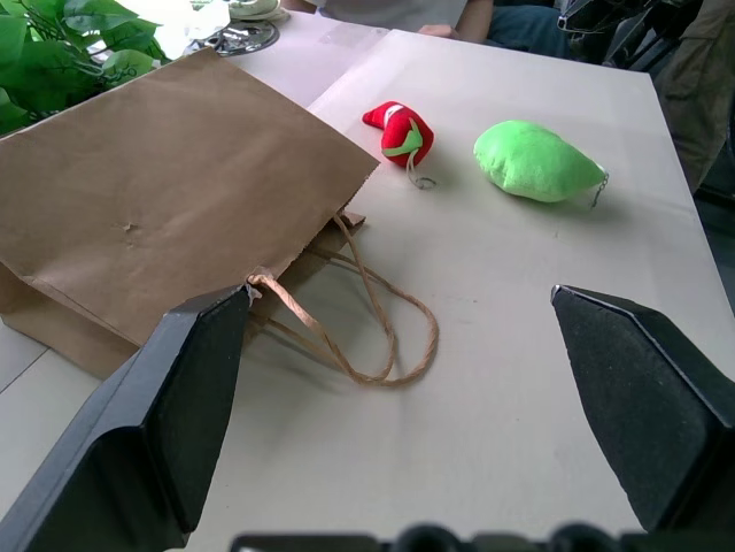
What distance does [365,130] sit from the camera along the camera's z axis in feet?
1.434

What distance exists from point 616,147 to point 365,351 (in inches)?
13.74

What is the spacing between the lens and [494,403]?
24.4 centimetres

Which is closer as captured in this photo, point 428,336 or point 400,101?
point 428,336

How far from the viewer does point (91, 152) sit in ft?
0.819

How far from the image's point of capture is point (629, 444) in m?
0.075

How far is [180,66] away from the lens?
31.1cm

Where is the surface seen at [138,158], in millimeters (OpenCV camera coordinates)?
(-133, -71, 260)

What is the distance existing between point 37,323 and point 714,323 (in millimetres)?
412

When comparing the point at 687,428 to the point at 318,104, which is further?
the point at 318,104

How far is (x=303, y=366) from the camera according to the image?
249 millimetres

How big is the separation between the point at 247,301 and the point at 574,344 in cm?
7.2

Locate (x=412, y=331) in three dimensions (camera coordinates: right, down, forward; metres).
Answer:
(0.026, 0.030, 0.271)

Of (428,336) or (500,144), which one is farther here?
(500,144)

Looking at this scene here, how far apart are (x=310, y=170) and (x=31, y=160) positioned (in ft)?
0.502

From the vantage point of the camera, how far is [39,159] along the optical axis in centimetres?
23.4

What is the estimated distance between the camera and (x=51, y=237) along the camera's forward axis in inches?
8.62
